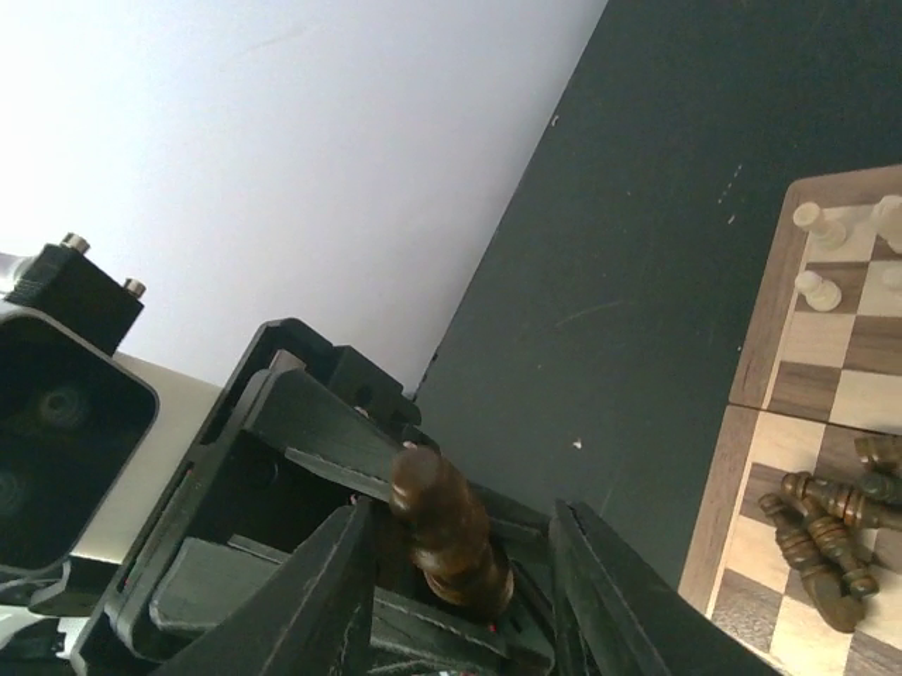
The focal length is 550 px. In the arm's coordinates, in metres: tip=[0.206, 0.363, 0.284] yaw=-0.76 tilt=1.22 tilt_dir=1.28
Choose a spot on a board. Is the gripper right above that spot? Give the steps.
Board: at (789, 366)
Where the gripper would land: (461, 531)
Gap right in the image ~ -0.018 m, ignoring height (the point only appears right of the landing spot because of the viewpoint)
Gap up in the image ~ 0.124 m
Image right, in the arm's axes = (cos(yaw), sin(yaw)) = (cos(-0.76), sin(-0.76)) = (0.725, -0.689)
Image up, in the arm's axes = (-sin(yaw), cos(yaw)) = (0.689, 0.725)
Move = gap right * image right + gap up * image up = -0.018 * (0.725, -0.689) + 0.124 * (0.689, 0.725) = (0.072, 0.102) m
Goal = tip + move = (0.206, 0.363) + (0.072, 0.102) = (0.278, 0.465) m
Distance to move = sqrt(0.072**2 + 0.102**2) = 0.125 m
Lined up (within 0.02 m)? 0.125 >= 0.02, so no
